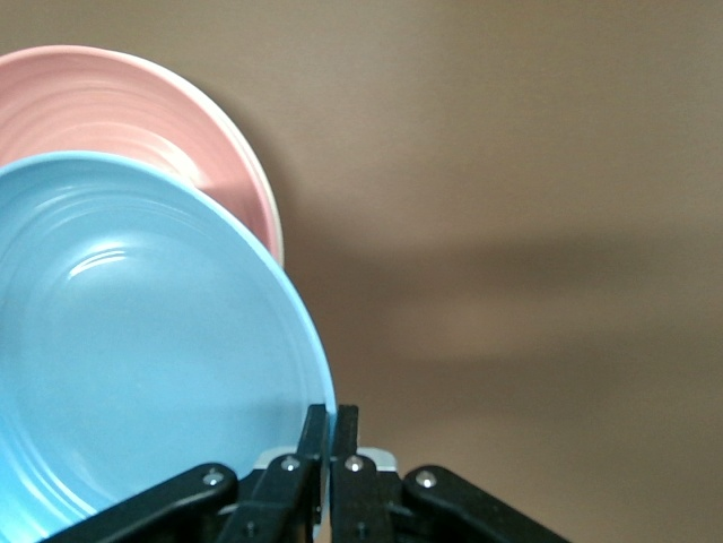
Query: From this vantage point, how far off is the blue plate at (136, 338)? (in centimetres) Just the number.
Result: 17.8
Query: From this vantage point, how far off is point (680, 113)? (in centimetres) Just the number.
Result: 20.4
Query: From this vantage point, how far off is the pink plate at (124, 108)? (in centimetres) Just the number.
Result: 22.3
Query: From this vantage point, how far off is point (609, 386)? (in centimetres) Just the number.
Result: 23.2
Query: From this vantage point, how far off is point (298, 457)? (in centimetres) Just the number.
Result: 12.0
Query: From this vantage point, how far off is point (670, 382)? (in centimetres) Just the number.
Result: 22.8
